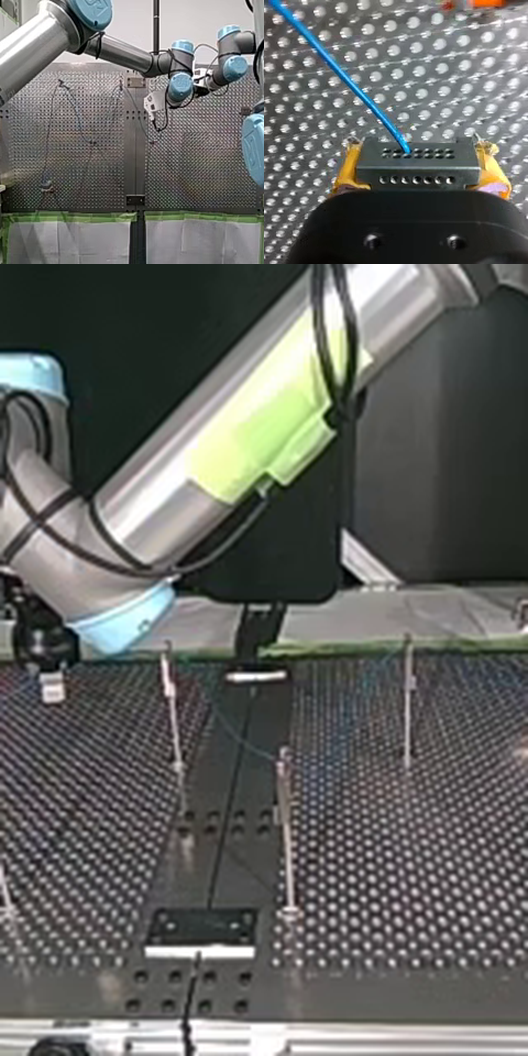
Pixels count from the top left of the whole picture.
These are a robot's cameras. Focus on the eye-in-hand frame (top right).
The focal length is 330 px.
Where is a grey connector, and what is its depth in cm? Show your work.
Pixel: (416, 171)
Edges: (356, 164), (477, 163)
Apparent span = √((477 − 356)² + (164 − 163)²) = 121 px
Physical span ≈ 4.1 cm
Distance from the camera = focal length × physical span ÷ apparent span = 330 × 4.1 ÷ 121 = 11.2 cm
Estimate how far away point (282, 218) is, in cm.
37.8
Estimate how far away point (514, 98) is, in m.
0.313
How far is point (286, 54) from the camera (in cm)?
30.9
